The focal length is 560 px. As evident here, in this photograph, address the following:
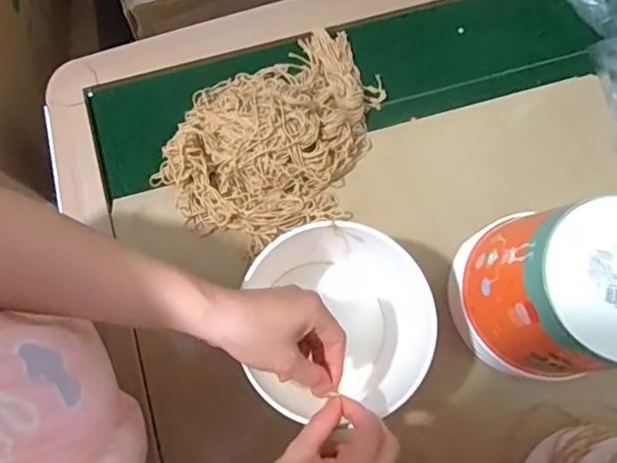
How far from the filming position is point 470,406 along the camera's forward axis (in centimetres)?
59.3

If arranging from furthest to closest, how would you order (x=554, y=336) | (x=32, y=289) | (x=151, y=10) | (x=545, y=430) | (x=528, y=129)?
(x=151, y=10) → (x=528, y=129) → (x=545, y=430) → (x=554, y=336) → (x=32, y=289)

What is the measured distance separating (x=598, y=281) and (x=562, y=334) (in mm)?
54

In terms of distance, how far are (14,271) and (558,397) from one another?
523 millimetres

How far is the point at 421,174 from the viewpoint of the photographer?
649 mm

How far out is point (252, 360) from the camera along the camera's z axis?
0.395 metres

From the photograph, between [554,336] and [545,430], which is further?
[545,430]

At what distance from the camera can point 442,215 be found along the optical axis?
0.645 meters

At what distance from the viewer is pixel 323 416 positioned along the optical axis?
425 mm

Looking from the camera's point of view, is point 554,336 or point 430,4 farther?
point 430,4

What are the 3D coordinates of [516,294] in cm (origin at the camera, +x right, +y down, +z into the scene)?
(17.1, 5.1, 47.9)

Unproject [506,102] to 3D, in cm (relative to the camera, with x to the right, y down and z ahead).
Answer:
(22.6, -14.9, 65.6)

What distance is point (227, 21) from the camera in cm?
66.6

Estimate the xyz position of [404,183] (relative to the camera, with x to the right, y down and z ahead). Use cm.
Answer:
(10.9, -5.5, 64.6)

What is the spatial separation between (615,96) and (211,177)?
0.445 m

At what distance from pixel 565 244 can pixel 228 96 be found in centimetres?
35.9

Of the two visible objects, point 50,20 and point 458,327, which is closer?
point 458,327

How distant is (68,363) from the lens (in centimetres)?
35.4

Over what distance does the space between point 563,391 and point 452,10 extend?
1.467 ft

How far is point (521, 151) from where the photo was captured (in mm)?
651

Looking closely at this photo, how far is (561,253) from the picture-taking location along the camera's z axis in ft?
1.479

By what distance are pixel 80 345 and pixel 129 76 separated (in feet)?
1.202

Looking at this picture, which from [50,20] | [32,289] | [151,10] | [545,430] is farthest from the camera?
[50,20]
